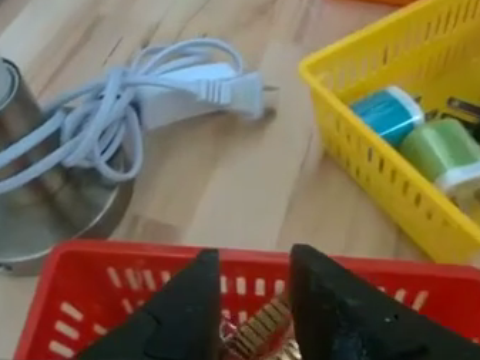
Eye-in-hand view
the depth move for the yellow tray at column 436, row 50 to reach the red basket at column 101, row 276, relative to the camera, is closer
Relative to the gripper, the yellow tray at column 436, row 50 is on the right.
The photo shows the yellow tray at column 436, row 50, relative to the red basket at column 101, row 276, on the right.
